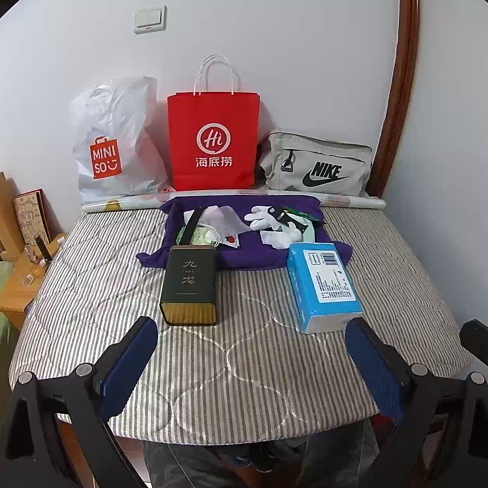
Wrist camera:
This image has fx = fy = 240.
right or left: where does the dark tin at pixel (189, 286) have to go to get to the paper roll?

Right

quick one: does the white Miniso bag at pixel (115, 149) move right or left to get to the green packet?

Right

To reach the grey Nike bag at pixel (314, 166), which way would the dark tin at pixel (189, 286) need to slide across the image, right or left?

Right

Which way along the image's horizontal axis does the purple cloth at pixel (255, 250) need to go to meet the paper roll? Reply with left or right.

Right

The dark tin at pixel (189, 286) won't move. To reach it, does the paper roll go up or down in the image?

Down

